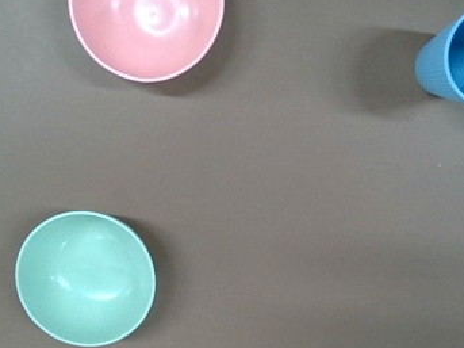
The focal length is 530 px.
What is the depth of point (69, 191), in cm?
53.9
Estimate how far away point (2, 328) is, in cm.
56.8
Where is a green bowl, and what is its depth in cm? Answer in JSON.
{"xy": [85, 278], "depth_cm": 55.0}
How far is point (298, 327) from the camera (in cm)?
55.7
